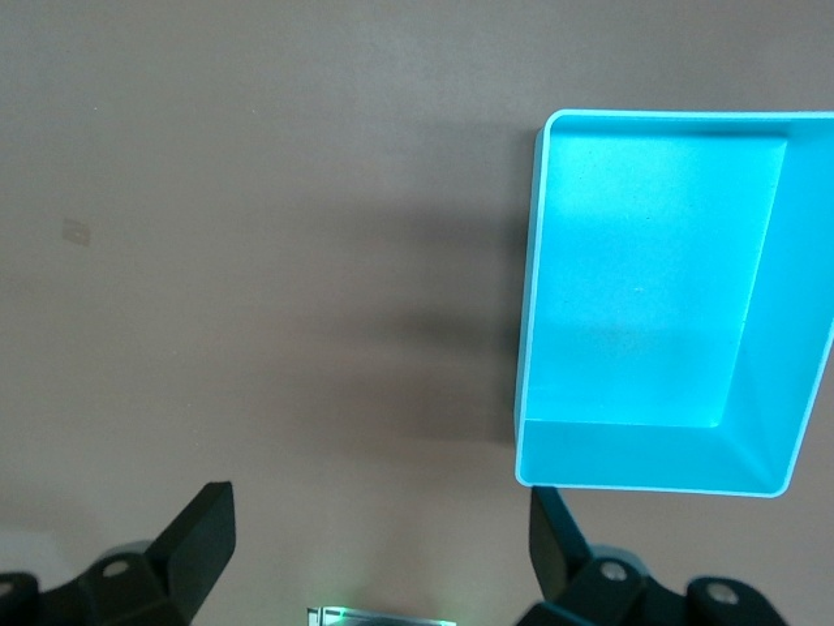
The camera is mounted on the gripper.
- gripper aim correction toward the blue box near 679,313: Right: 27.2 cm / up: 2.2 cm.
- the blue box near 679,313 along-axis offset from the jaw tips: 33.7 cm.
